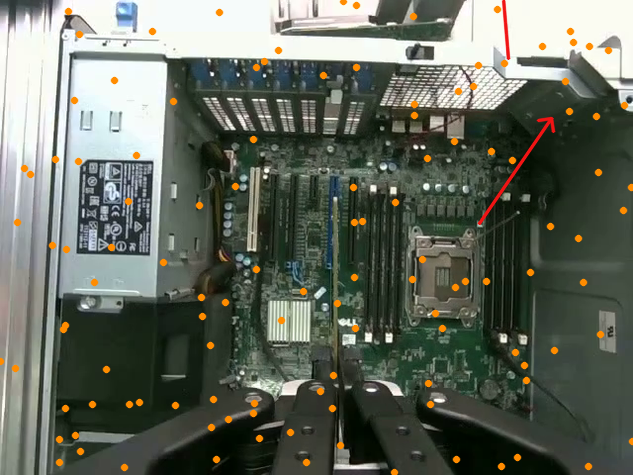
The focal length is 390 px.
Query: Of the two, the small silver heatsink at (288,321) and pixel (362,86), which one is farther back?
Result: small silver heatsink at (288,321)
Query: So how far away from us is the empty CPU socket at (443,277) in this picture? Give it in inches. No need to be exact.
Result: 16
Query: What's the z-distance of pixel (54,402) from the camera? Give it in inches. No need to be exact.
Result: 10
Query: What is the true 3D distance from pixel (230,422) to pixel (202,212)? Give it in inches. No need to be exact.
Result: 12
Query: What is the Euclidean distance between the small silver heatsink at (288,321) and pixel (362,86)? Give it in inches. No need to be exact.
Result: 9
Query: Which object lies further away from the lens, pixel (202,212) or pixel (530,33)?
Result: pixel (530,33)
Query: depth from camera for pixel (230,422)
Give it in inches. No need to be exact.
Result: 4
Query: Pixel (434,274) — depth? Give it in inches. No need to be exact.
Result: 16
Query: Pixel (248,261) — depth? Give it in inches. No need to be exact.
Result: 16
